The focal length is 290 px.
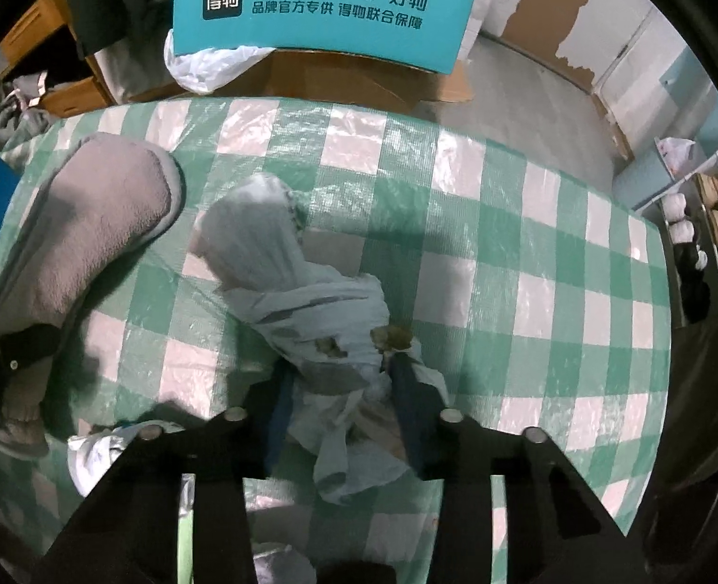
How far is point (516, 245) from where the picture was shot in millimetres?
148

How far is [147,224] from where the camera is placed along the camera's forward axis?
12.0 cm

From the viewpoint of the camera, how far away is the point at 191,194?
0.132 m

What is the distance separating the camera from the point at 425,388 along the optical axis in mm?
96

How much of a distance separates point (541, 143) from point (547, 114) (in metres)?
0.219

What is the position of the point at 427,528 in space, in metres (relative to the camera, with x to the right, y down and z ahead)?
(0.040, 0.129, 0.117)

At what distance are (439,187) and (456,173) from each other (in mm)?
14

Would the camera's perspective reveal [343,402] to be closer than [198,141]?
Yes

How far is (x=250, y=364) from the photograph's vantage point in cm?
12.7

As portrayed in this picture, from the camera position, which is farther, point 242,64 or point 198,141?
point 242,64

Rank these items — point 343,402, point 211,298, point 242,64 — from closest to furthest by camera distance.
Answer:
point 343,402
point 211,298
point 242,64

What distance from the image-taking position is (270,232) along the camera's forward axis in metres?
0.112

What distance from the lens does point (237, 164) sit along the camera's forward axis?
13.5 cm

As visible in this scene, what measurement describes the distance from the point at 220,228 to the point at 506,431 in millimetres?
177

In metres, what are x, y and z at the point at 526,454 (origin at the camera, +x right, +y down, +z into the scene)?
(0.048, 0.045, 0.062)

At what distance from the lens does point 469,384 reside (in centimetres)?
13.6

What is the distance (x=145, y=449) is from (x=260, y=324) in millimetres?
64

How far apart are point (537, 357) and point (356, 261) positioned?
0.382 ft

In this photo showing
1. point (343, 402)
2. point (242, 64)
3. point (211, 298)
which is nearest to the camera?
point (343, 402)

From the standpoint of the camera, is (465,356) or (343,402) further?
(465,356)

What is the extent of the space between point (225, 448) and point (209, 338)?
0.245ft

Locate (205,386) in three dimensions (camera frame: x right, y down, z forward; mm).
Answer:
(-74, 46, 122)

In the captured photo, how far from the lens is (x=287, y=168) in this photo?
5.40 inches
